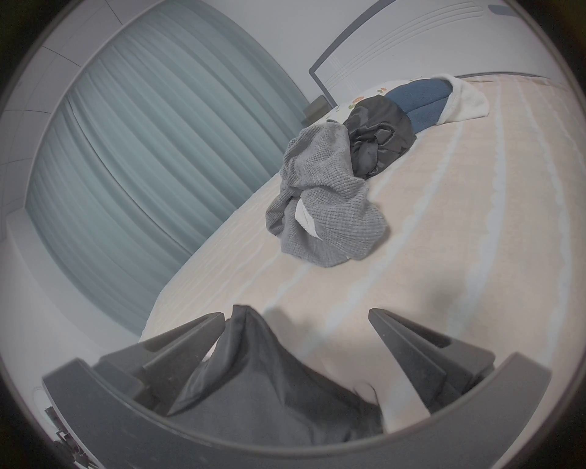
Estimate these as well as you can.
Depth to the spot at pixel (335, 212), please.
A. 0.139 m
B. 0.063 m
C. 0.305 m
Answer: A
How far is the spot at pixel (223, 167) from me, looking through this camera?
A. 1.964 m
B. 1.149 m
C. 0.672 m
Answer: B
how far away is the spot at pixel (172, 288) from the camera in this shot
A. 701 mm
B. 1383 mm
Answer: A
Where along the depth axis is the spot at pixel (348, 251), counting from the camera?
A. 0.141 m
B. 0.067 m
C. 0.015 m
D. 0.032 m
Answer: A
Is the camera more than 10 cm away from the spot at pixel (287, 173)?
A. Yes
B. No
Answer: A
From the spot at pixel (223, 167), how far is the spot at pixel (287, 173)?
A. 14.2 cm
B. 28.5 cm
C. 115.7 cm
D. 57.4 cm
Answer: C
